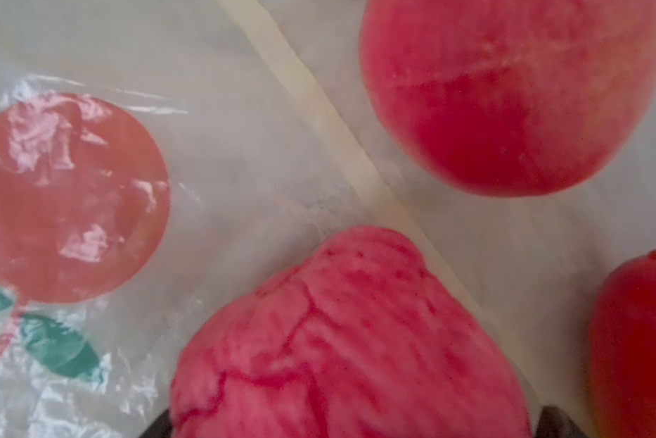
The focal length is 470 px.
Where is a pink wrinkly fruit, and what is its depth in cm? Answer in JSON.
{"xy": [349, 412], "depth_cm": 6.7}
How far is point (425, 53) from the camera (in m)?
0.10
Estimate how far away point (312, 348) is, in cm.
7.2
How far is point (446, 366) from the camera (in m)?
0.07
